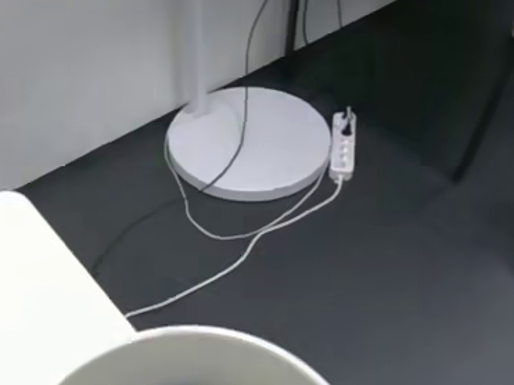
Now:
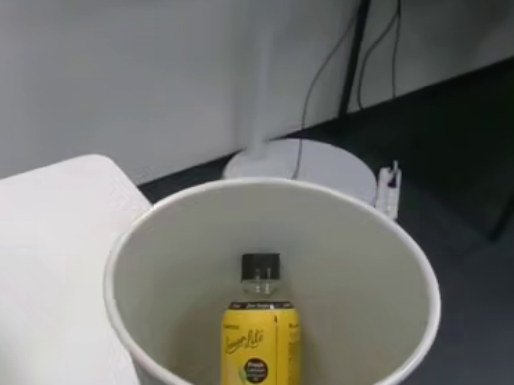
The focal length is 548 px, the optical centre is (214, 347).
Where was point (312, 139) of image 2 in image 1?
[258, 85]
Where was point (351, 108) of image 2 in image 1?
[297, 45]
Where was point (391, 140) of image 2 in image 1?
[342, 78]
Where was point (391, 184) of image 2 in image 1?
[345, 132]
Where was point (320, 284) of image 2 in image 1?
out of view
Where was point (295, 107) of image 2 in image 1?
[237, 52]
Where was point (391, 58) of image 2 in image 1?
out of view
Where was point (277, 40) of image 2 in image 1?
out of view
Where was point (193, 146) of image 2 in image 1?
[130, 109]
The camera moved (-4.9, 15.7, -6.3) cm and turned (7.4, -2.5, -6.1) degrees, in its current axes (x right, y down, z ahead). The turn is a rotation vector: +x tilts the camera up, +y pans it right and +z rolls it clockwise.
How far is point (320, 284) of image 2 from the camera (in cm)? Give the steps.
Match in image 1: out of view, so can't triangulate
Depth by eye ≈ 45.1 cm
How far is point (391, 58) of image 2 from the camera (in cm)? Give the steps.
Match in image 1: out of view, so can't triangulate
Depth by eye ≈ 227.5 cm
